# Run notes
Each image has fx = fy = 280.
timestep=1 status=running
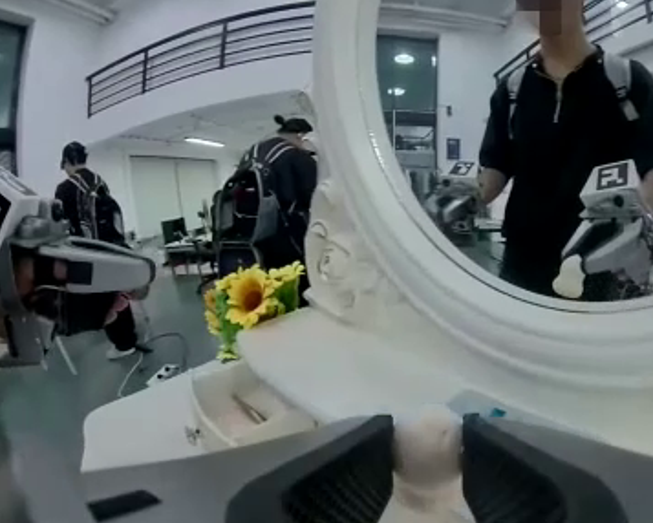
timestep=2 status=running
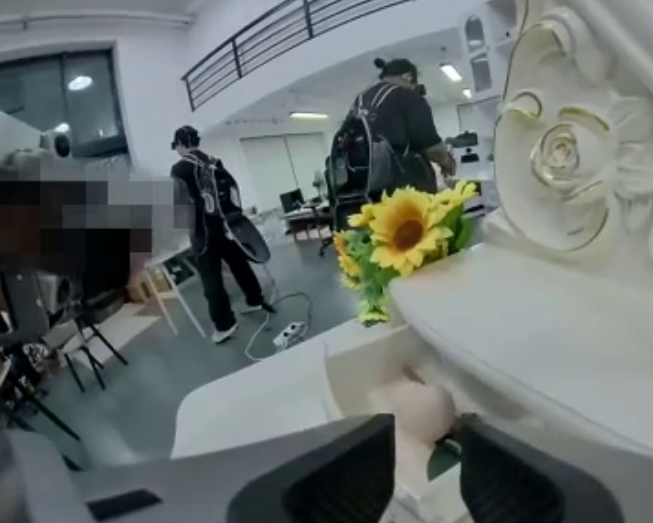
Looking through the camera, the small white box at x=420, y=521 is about 86mm away.
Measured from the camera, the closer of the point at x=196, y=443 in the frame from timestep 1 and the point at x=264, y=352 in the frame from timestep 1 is the point at x=196, y=443 in the frame from timestep 1.
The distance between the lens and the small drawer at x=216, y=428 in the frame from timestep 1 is 261mm.
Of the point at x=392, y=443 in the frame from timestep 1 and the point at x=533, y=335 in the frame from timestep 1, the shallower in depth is the point at x=392, y=443 in the frame from timestep 1.
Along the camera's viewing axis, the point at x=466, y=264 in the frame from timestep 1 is 246mm out.
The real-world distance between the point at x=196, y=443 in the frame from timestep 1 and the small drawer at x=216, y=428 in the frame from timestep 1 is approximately 67mm.
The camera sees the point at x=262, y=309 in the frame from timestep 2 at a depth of 2701mm.
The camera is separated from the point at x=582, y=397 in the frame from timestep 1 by 132mm.
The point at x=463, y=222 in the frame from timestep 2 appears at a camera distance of 283mm.
